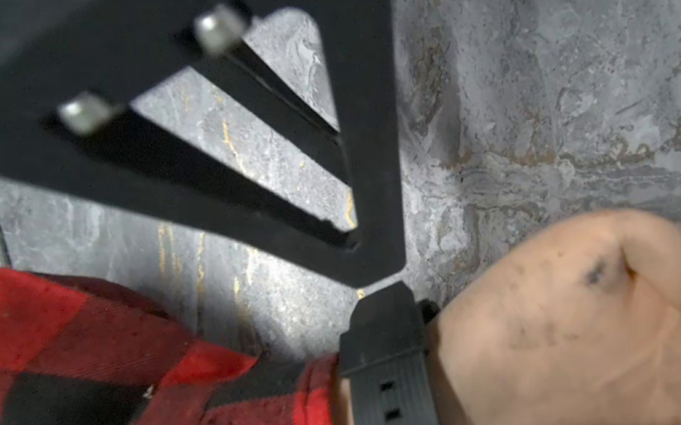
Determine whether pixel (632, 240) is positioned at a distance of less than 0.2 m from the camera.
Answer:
yes
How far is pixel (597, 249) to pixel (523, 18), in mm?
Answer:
98
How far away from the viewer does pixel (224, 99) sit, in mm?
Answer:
189
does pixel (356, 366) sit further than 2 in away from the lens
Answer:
yes
